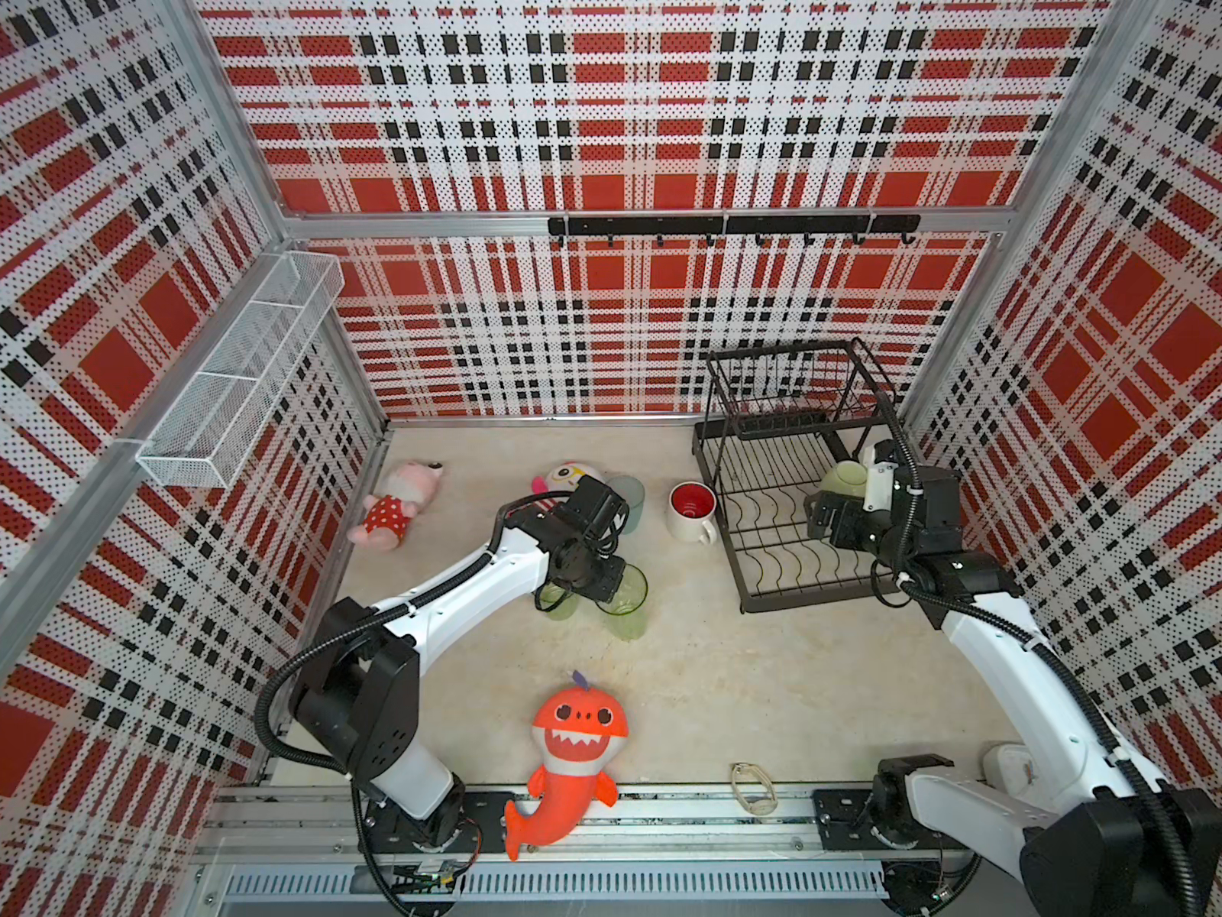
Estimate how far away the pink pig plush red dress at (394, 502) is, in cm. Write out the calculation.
Endpoints: (366, 543), (423, 460)
True size ~ 18.4 cm
Apparent size = sqrt((423 - 366)**2 + (543 - 460)**2) = 101 px
Focal length ~ 560 px
Distance = focal length * true size / apparent size = 560 * 18.4 / 101 = 102.0 cm
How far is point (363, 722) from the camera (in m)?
0.439
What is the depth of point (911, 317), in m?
1.085
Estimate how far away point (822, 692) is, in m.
0.864
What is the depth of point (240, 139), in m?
0.802
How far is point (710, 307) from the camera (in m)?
1.077
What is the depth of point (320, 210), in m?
0.906
